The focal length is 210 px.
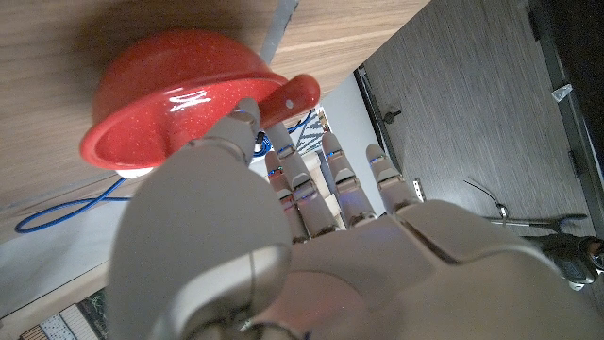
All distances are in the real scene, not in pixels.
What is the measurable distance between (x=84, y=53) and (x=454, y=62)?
70.36 inches

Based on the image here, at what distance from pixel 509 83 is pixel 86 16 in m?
1.742

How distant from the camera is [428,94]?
5.147 ft

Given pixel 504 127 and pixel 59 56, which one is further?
pixel 504 127

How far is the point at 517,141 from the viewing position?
1.255m

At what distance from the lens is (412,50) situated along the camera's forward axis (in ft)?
5.061

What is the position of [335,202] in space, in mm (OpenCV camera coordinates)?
(162, 105, 930)

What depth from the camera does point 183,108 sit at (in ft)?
0.743

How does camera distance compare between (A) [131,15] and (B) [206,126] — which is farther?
(B) [206,126]

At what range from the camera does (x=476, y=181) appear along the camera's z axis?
1.524 meters

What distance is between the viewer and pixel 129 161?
188mm

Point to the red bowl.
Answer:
(175,99)

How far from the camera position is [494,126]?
1.320m

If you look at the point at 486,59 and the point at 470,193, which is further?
the point at 470,193

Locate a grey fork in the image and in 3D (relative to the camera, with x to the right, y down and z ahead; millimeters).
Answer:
(278, 30), at (-19, -126, 197)

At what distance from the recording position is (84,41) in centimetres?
12.5

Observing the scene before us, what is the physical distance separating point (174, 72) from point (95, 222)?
66.0 centimetres

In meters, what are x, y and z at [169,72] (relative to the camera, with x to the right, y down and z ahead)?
(-0.068, -0.051, 0.111)

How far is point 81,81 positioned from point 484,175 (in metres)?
1.960
